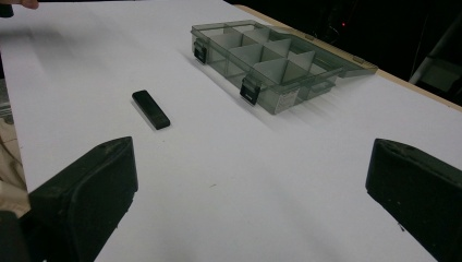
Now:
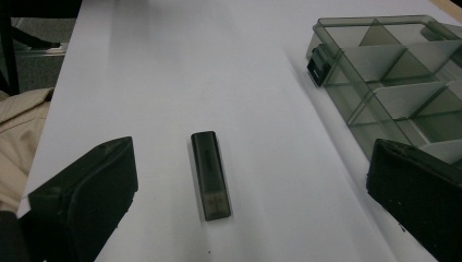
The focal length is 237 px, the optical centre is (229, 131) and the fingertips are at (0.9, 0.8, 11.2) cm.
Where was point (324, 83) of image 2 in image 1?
[206, 61]
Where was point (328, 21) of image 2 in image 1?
[199, 27]
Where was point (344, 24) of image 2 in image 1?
[209, 28]
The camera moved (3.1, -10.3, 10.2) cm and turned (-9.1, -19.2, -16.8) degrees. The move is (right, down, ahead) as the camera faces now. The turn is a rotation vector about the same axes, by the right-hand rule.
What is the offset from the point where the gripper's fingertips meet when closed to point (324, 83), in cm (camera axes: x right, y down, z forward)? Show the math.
Same point in image 1: (206, 61)
Lens distortion: small
With the camera's turn undone = (206, 61) rotated by (9.1, 19.2, 16.8) degrees = (317, 22)
Parallax in y = 22 - 83 = -61 px
Pixels from centre = 22 - 131 = -109 px
Depth = (focal length * move down - pixels from centre * move ahead) / parallax = (237 * (-10.3) - (-109) * 10.2) / (-61) = (-2441.1 - (-1111.8)) / (-61) = -1329.3 / (-61) = 21.8 cm
Right of the camera = (x - centre x) * depth / focal length = (324 - 229) * 21.8 / 237 = 8.7 cm
Down from the camera = (y - centre y) * depth / focal length = (83 - 131) * 21.8 / 237 = -4.4 cm
Offset = (right, down, depth) - fingertips = (8.7, -4.4, 21.8) - (0.9, 0.8, 11.2) = (7.8, -5.2, 10.6) cm
Between the fingers? no
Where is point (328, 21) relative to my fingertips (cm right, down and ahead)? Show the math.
Same point in image 1: (199, 27)
Lens distortion: small
With the camera's turn undone = (199, 27) rotated by (9.1, 19.2, 16.8) degrees = (321, -19)
Parallax in y = -19 - 21 = -40 px
Pixels from centre = -19 - 131 = -150 px
Depth = (focal length * move down - pixels from centre * move ahead) / parallax = (237 * (-10.3) - (-150) * 10.2) / (-40) = (-2441.1 - (-1530)) / (-40) = -911.1 / (-40) = 22.8 cm
Right of the camera = (x - centre x) * depth / focal length = (328 - 229) * 22.8 / 237 = 9.5 cm
Down from the camera = (y - centre y) * depth / focal length = (21 - 131) * 22.8 / 237 = -10.6 cm
Offset = (right, down, depth) - fingertips = (9.5, -10.6, 22.8) - (0.9, 0.8, 11.2) = (8.6, -11.4, 11.6) cm
Between the fingers? no
